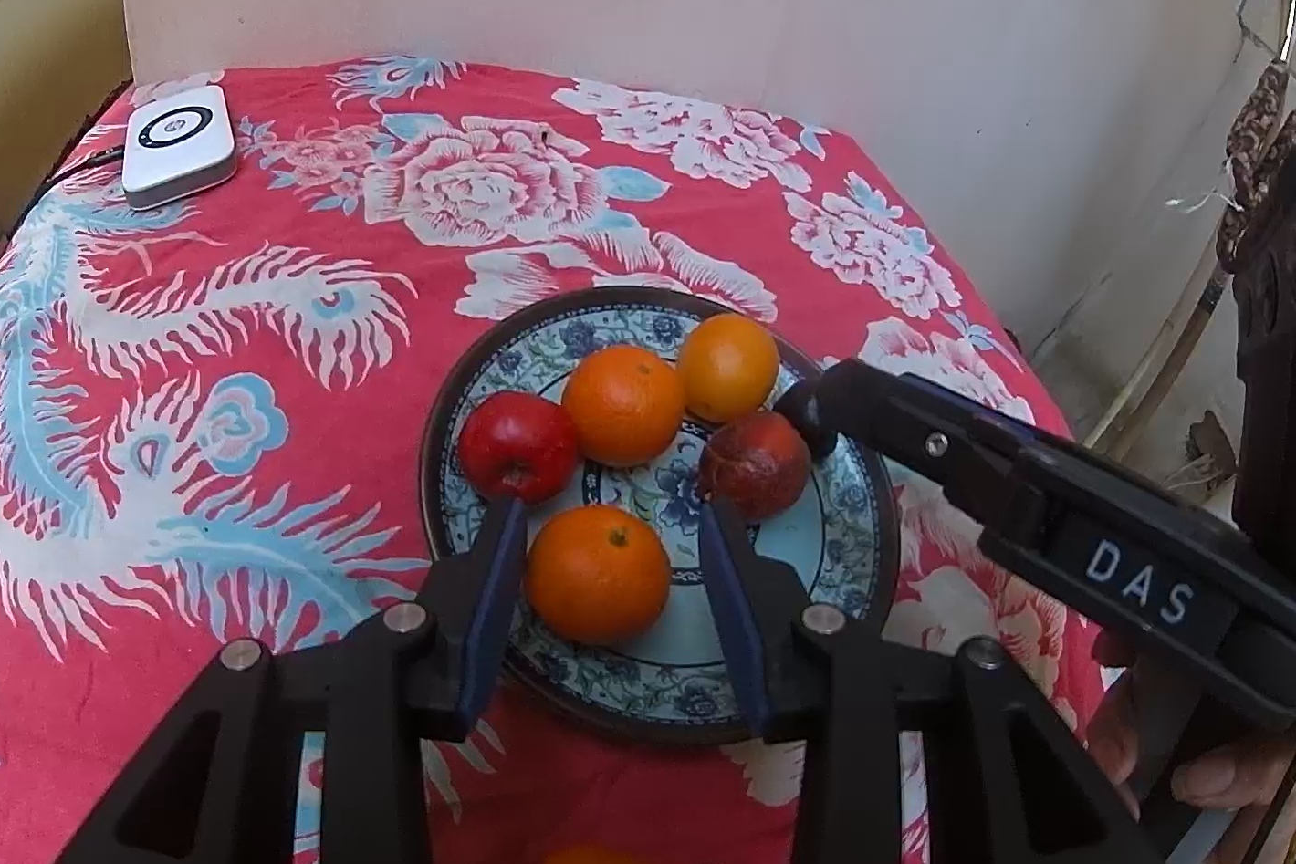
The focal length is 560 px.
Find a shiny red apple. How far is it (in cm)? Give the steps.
Pixel: (517, 447)
Edges: (457, 440), (579, 453)
Size in pixels = √((579 - 457)² + (453 - 440)²) = 123 px
True size ≈ 3.1 cm
Depth = focal length × true size / size in pixels = 560 × 3.1 / 123 = 14.1 cm
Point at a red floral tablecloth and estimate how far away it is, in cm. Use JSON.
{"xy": [266, 291], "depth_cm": 17.4}
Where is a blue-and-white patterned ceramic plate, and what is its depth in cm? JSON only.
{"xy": [851, 502], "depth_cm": 17.2}
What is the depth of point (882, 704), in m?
0.057
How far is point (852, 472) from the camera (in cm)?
17.8
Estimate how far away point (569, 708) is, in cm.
10.9
